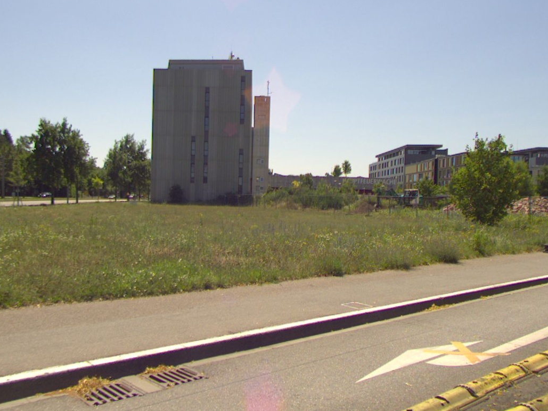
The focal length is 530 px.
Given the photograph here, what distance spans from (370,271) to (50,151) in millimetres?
62260

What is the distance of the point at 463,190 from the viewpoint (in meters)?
31.9

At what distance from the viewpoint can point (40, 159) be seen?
61.8 metres

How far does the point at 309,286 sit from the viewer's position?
8.87m

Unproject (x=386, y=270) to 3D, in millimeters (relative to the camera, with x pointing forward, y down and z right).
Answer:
(11163, 1297, 2301)

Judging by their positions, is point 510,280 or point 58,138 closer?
point 510,280

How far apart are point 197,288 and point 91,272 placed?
160 cm

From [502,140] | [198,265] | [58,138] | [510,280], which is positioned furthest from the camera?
[58,138]

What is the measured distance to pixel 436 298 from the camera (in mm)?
8533

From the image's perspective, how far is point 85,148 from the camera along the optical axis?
74.2 meters

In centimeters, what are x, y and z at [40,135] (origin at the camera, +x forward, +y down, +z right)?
(6273, -827, -2864)

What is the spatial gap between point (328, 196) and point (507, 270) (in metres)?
63.9

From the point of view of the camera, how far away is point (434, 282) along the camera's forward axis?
996 cm

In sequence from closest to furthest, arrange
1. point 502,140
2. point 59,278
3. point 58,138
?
point 59,278 < point 502,140 < point 58,138

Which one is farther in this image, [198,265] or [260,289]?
[198,265]

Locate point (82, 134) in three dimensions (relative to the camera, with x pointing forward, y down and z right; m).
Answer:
(74.39, -9.89, -27.79)

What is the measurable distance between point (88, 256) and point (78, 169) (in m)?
67.2

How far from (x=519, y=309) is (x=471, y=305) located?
0.67 metres

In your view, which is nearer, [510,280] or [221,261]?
[221,261]

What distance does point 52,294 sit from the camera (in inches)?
269

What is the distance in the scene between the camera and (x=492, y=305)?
856 centimetres

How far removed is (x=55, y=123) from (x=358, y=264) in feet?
196

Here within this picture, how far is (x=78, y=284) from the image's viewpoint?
7163 millimetres
